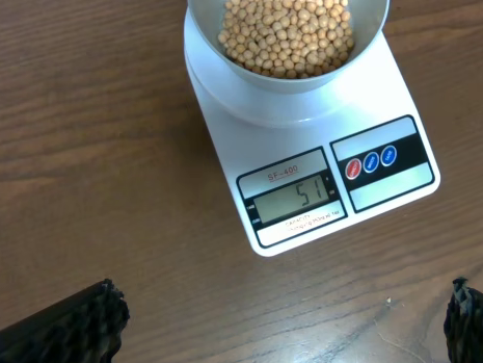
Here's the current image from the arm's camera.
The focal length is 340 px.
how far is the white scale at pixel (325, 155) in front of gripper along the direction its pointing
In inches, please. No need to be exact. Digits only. 7
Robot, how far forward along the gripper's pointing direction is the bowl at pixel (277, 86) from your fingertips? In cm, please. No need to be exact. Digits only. 14
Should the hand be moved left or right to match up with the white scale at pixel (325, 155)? right
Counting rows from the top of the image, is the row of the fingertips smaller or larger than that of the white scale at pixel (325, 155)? larger
